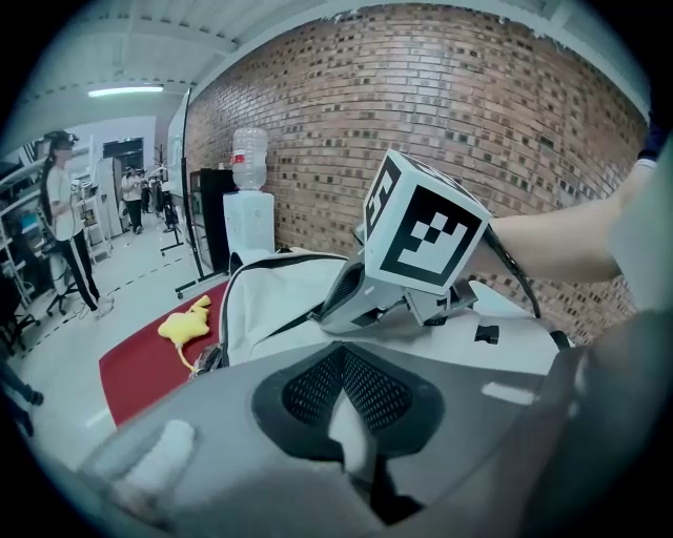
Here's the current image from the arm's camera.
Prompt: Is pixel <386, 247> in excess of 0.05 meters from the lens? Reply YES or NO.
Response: YES

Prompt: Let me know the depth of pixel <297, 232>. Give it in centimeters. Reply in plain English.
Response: The distance from the camera to pixel <297, 232> is 126.0 centimeters.

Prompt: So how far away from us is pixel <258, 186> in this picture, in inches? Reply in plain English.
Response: Relative to the camera, pixel <258, 186> sits at a depth of 40.3 inches.

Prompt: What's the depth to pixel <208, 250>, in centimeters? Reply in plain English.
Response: Looking through the camera, pixel <208, 250> is about 132.0 centimeters away.

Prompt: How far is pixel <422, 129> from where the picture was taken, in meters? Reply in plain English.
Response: Seen from the camera, pixel <422, 129> lies at a depth of 0.615 meters.

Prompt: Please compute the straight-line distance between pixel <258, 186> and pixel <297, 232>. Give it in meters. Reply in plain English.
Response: Pixel <258, 186> and pixel <297, 232> are 0.466 meters apart.

